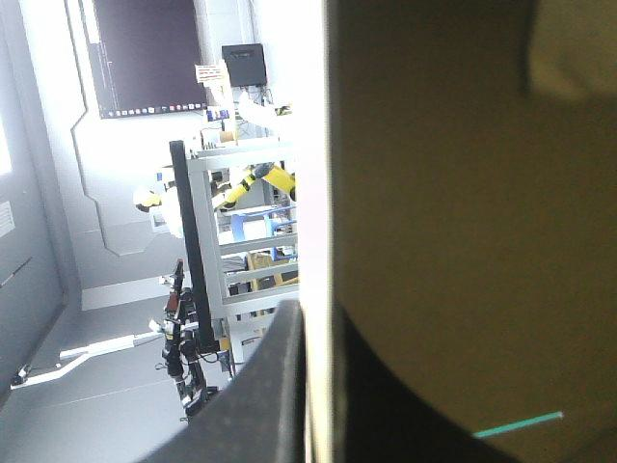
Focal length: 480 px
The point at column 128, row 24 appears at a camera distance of 449 cm.
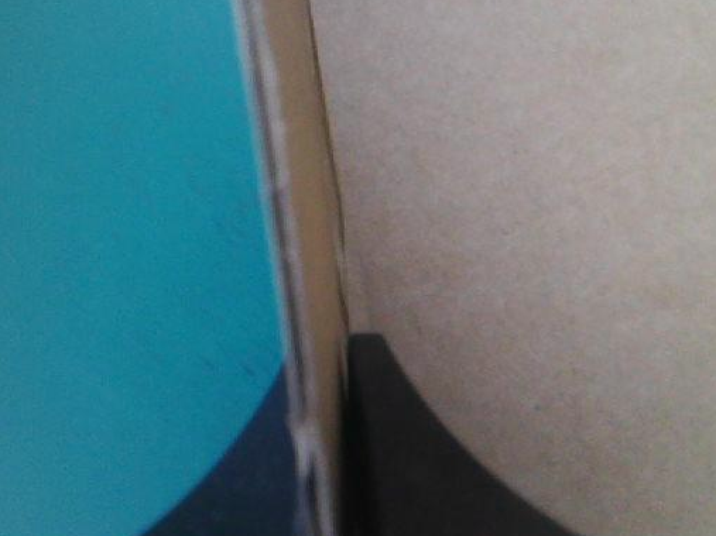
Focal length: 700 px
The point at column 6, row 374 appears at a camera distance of 37 cm.
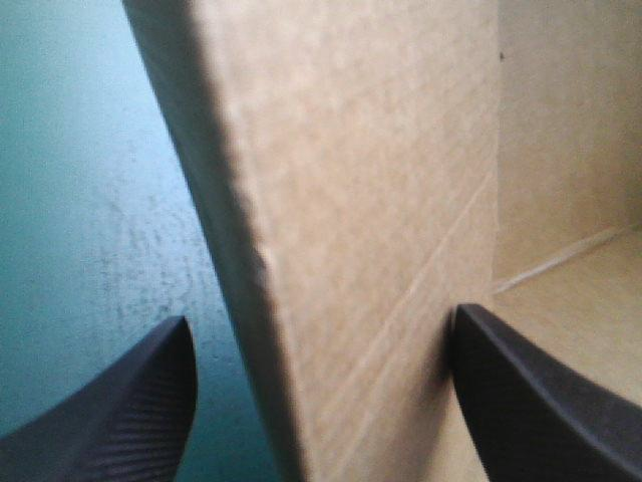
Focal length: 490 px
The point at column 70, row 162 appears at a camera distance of 36 cm.
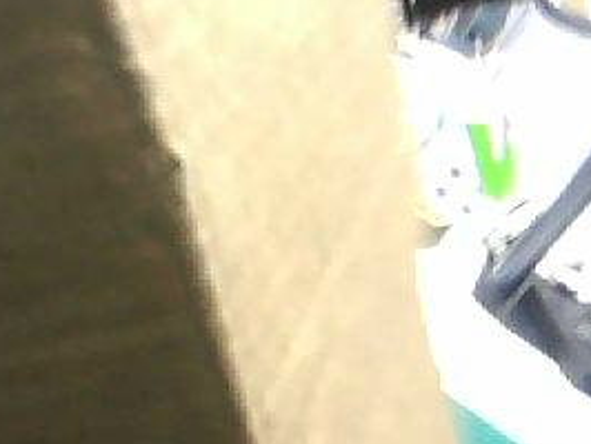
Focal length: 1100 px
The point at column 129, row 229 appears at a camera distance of 10 cm.
